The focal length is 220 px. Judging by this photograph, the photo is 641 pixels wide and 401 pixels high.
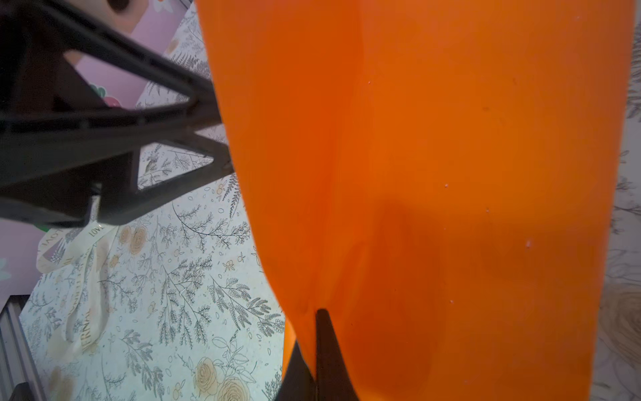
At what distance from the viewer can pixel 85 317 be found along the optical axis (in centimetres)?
33.5

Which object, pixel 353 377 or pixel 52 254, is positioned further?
pixel 52 254

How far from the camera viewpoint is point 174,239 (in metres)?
0.304

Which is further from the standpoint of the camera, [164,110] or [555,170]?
[555,170]

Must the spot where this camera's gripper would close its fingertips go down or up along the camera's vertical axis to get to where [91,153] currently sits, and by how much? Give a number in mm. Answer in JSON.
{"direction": "up", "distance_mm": 64}

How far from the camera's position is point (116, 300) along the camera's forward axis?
1.037 ft

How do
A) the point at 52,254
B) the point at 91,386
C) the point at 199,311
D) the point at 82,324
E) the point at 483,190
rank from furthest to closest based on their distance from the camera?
the point at 52,254 > the point at 82,324 > the point at 91,386 > the point at 199,311 > the point at 483,190

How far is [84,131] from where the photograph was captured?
2.94 inches

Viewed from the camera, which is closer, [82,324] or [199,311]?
[199,311]

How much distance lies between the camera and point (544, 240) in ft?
0.358

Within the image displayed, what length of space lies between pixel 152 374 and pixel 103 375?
0.306ft

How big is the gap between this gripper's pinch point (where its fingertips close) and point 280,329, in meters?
0.132

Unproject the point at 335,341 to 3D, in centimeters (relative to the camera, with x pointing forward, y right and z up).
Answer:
(7.4, 0.6, -4.5)

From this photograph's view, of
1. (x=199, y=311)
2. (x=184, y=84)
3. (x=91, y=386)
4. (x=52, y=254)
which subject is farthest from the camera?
(x=52, y=254)

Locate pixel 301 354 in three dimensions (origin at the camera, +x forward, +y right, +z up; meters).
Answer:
(0.069, -0.005, -0.046)

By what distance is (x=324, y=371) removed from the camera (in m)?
0.063

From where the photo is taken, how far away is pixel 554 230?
109mm

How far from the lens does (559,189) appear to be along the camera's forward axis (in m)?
0.110

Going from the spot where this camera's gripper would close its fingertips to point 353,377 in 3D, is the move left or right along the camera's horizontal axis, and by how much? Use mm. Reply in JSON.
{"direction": "right", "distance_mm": 22}

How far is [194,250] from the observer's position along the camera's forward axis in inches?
11.08

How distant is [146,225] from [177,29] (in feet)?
1.472

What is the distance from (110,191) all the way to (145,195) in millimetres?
18

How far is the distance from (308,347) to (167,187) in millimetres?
111

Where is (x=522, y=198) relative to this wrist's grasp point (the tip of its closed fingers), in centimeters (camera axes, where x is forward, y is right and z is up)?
(2.1, 10.7, 4.9)

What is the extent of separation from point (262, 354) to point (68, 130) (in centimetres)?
20.6

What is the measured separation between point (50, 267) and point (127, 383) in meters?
0.341

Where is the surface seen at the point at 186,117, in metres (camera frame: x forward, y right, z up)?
(0.091, -0.053, 0.030)
